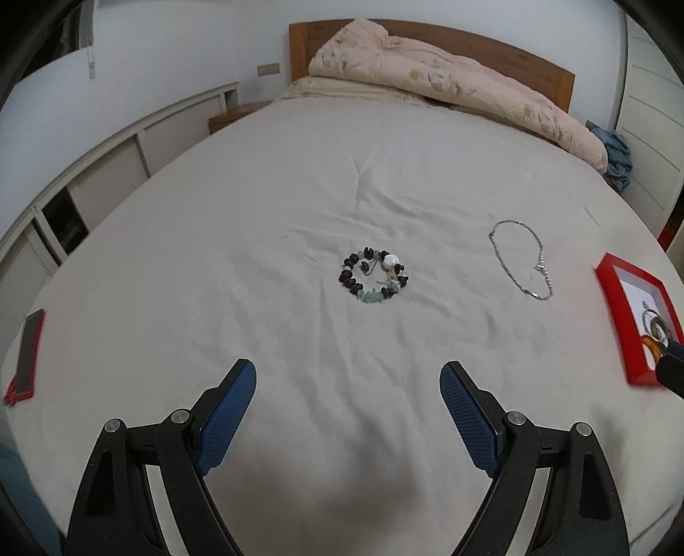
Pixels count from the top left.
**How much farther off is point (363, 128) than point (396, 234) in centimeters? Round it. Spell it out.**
Thirty-one centimetres.

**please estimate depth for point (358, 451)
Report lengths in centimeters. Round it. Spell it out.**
Sixteen centimetres.

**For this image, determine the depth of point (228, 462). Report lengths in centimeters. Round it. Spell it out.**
Fifteen centimetres.

